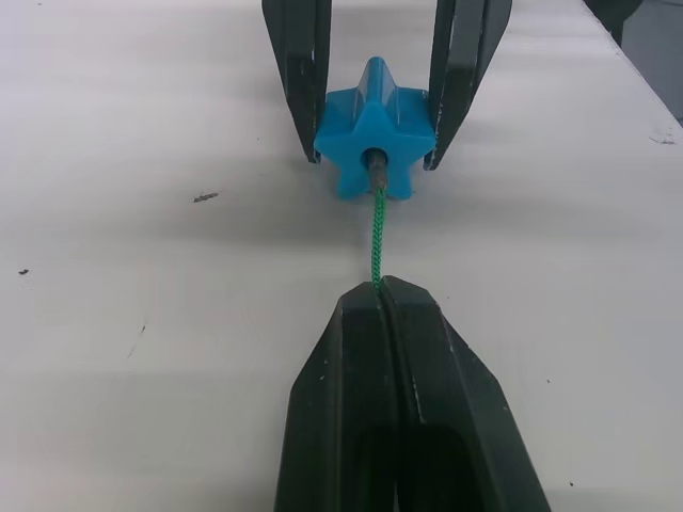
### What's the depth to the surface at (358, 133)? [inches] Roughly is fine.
4 in or so.

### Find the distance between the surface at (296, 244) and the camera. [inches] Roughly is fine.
I'd say 5 in.

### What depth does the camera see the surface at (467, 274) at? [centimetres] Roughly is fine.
I'd estimate 11 cm.

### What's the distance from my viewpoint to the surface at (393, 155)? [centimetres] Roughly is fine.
Close to 11 cm.

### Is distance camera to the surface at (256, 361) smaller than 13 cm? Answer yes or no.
yes

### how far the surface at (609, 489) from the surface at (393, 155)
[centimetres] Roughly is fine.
Close to 9 cm.

